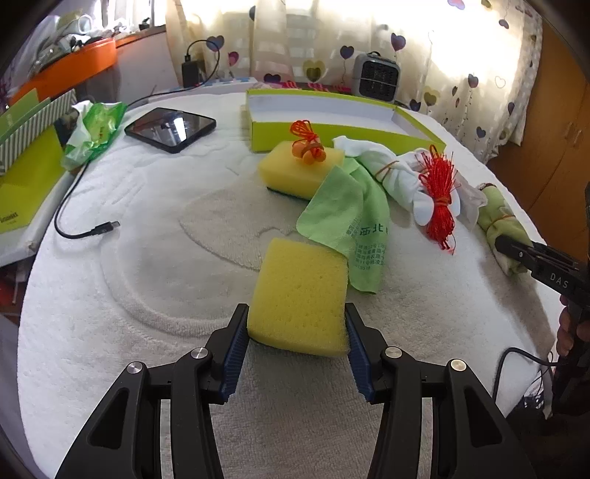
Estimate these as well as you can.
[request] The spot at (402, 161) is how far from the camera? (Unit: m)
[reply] 0.186 m
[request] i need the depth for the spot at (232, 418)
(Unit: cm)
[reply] 9.1 cm
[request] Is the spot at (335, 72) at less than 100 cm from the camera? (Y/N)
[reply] Y
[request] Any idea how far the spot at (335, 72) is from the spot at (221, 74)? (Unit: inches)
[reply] 12.2 in
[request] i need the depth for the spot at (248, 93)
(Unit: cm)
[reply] 27.9 cm
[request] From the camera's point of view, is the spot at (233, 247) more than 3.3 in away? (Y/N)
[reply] Y
